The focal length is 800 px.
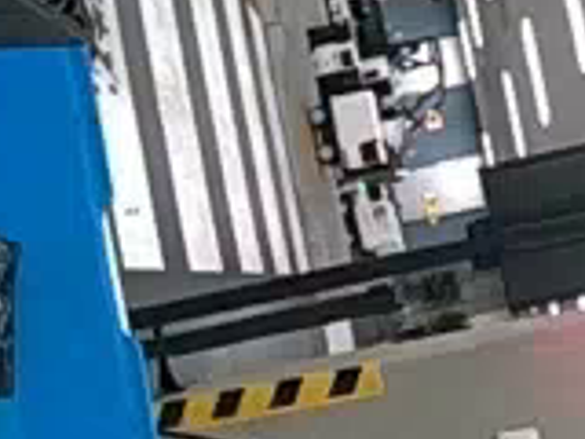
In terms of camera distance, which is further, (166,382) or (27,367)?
(166,382)

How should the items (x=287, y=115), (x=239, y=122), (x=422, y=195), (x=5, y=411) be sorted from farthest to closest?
1. (x=422, y=195)
2. (x=287, y=115)
3. (x=239, y=122)
4. (x=5, y=411)

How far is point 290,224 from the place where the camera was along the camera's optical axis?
635.1cm

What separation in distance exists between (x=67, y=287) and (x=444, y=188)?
954.7cm

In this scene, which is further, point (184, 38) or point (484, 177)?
point (184, 38)

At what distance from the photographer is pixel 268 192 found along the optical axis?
561.5cm

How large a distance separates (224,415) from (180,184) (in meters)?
1.335

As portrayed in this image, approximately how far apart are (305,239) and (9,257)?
21.385ft

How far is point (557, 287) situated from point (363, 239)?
8.003 m

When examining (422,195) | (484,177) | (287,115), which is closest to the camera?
(484,177)

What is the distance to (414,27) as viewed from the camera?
31.230 feet

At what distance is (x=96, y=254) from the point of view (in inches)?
19.33

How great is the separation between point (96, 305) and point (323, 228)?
7.606 metres

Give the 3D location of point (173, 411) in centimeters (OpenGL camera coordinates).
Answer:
(-37.5, -61.9, -257.4)

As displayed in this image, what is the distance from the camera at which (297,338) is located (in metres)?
5.645

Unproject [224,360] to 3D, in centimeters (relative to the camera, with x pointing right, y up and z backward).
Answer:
(-30.0, -64.6, -365.7)

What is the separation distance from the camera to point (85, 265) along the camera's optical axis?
1.606 ft

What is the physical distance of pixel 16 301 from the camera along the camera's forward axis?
0.485m

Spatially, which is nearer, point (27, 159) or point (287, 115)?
point (27, 159)

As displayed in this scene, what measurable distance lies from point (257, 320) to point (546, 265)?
1119mm

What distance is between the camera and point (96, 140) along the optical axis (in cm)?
51.4

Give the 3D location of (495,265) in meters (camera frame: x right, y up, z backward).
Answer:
(0.445, -0.100, -1.698)

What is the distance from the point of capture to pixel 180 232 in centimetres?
344.6
